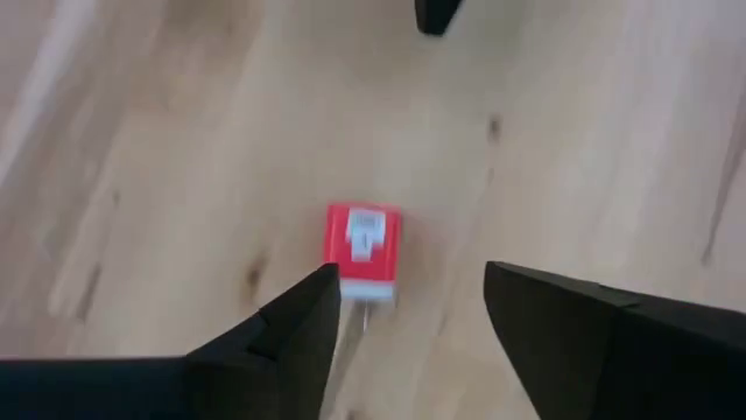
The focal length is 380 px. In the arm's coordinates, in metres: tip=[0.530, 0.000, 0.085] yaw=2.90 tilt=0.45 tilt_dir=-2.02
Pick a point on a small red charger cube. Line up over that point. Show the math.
Small red charger cube: pixel (364, 225)
Going straight down, the gripper lands at: (388, 266)
Offset right in the image ~ -0.010 m
Offset up in the image ~ 0.016 m
Image right, in the arm's axes = (cos(yaw), sin(yaw)) = (cos(2.90), sin(2.90)) = (-0.971, 0.239)
Image up, in the arm's axes = (-sin(yaw), cos(yaw)) = (-0.239, -0.971)
Move = offset right * image right + offset up * image up = -0.010 * (-0.971, 0.239) + 0.016 * (-0.239, -0.971) = (0.006, -0.018) m
New position = tip + move = (0.530, 0.000) + (0.006, -0.018) = (0.536, -0.018) m
Length of the move = sqrt(0.006**2 + (-0.018)**2) = 0.019 m
Lined up to begin with (within 0.02 m)? 0.019 < 0.02, so yes
